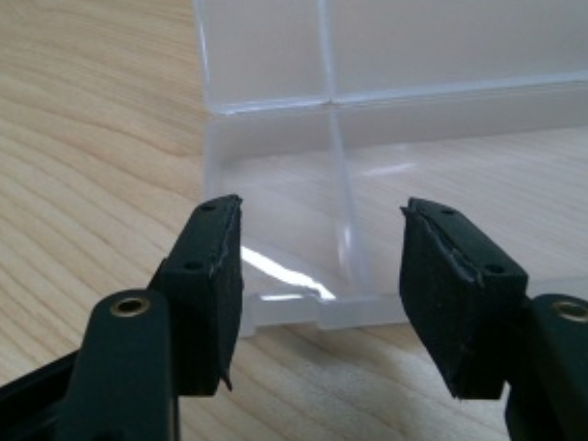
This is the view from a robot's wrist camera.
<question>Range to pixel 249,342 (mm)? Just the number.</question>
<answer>121</answer>
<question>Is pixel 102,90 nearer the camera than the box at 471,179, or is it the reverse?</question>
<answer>box at 471,179</answer>
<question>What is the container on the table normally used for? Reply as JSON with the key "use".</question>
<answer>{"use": "storing and sorting small items"}</answer>
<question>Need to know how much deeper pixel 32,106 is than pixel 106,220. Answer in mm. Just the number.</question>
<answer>36</answer>
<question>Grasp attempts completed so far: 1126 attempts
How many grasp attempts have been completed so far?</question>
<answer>So far, 1126 grasp attempts have been completed.</answer>
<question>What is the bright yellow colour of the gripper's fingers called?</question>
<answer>They're black, not yellow.</answer>
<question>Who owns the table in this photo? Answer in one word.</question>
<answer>Unknown</answer>
